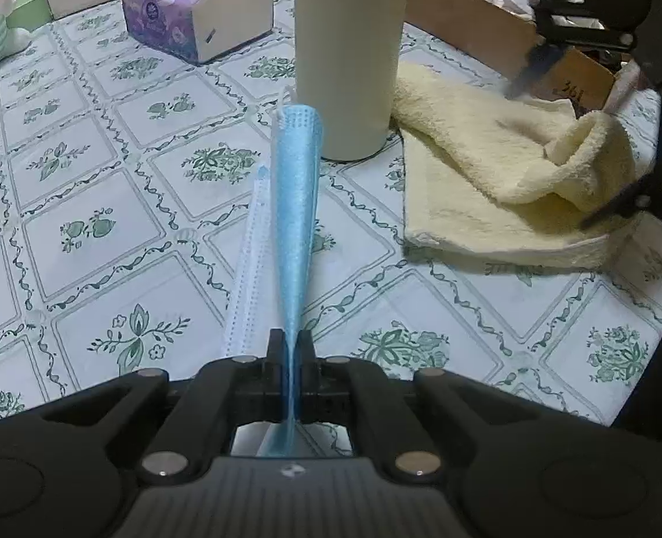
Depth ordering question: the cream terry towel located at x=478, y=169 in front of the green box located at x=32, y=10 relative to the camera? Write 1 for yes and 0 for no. 1
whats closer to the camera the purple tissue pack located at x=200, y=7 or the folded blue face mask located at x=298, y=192 The folded blue face mask, I think.
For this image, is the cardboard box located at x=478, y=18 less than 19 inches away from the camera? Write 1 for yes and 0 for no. 1
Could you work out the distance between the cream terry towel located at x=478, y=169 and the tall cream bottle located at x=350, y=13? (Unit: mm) It comes to 132 millimeters.
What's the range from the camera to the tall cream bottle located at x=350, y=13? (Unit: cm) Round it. I'd say 20 centimeters.
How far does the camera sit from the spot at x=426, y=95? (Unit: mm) Its depth is about 292 millimeters.
